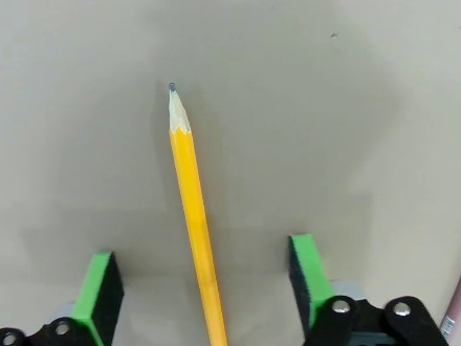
camera depth of the yellow-orange pencil located at (196, 231) (inches): 6
pixel (305, 313) depth estimate (inches): 5
estimated depth of pixel (208, 218) (inches): 6
3D dist the yellow-orange pencil located at (196, 231) to pixel (133, 88) (inches): 2
pixel (133, 88) distance to camera (inches): 5
depth of pixel (184, 184) (inches): 5
